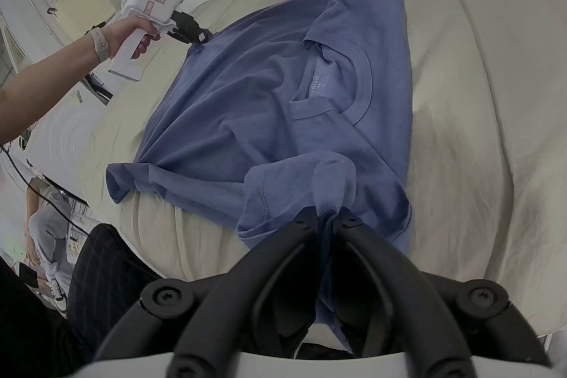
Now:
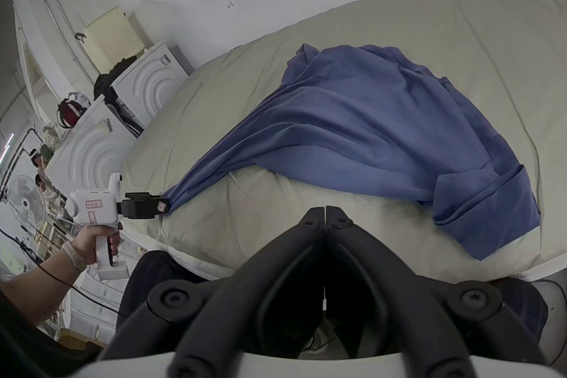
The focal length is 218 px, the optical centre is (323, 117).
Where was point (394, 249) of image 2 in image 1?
hidden
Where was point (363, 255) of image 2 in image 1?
on the gripper
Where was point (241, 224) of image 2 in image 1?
[142, 213]
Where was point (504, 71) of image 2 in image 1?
[489, 39]
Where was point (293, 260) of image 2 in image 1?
on the gripper
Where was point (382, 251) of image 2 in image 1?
on the gripper
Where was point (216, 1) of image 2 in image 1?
out of view
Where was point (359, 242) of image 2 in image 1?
on the gripper
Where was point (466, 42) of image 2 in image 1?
out of view
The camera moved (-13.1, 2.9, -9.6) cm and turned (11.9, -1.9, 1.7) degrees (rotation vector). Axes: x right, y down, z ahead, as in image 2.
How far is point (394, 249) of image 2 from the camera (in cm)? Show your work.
In image 1: hidden, so can't triangulate
Estimated depth: about 20.5 cm
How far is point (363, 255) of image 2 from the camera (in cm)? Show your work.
In image 1: it moves with the camera, so can't triangulate
Estimated depth: about 6.7 cm
